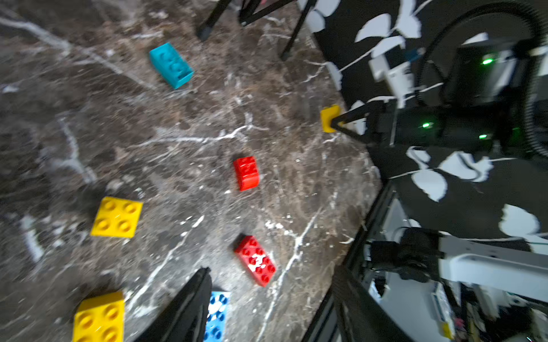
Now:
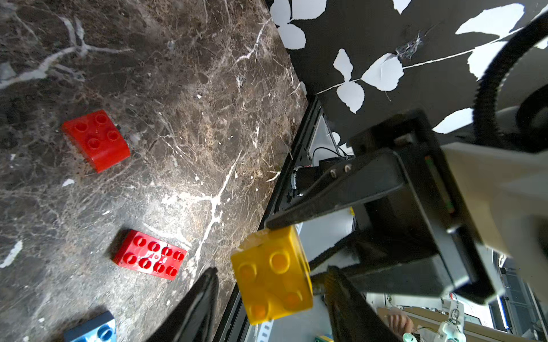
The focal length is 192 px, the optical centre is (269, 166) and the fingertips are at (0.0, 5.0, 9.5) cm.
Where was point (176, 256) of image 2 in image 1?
[269, 268]
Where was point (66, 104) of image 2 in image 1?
[236, 151]
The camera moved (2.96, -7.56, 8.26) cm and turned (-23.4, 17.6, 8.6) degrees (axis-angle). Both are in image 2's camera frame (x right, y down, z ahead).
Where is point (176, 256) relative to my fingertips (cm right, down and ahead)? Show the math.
Same point in image 1: (269, 268)
Lens distortion: small
Corrected for the turn = (269, 268) rotated by (23.4, -17.6, -8.6) degrees = (220, 186)
Disparity in y = 186 - 256 = -70 px
Pixels from centre = 186 - 166 = 20 px
Depth = (focal length * move down - pixels from centre * move ahead) / disparity = (192 * (-7.56) - 20 * 8.26) / (-70) = (-1451.52 - 165.2) / (-70) = -1616.72 / (-70) = 23.1 cm
Right of the camera ~ -11.1 cm
Down from the camera ~ 10.2 cm
From the fingertips = (right, down, depth) - fingertips = (-11.1, 10.2, 23.1) - (0.0, 5.0, 9.5) = (-11.1, 5.2, 13.6) cm
Would closing now pinch that exact spot? no
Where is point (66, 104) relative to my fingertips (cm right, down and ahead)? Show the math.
Same point in image 1: (236, 151)
Lens distortion: small
Corrected for the turn = (236, 151) rotated by (23.4, -17.6, -8.6) degrees = (150, 69)
Disparity in x = 150 - 66 = 84 px
Pixels from centre = 150 - 269 = -119 px
Depth = (focal length * move right - pixels from centre * move ahead) / disparity = (192 * 2.96 - (-119) * 8.26) / 84 = (568.32 - (-982.94)) / 84 = 1551.26 / 84 = 18.5 cm
Right of the camera ~ -19.6 cm
Down from the camera ~ -5.5 cm
From the fingertips = (right, down, depth) - fingertips = (-19.6, -5.5, 18.5) - (0.0, 5.0, 9.5) = (-19.6, -10.5, 9.0) cm
Would closing now pinch that exact spot? no
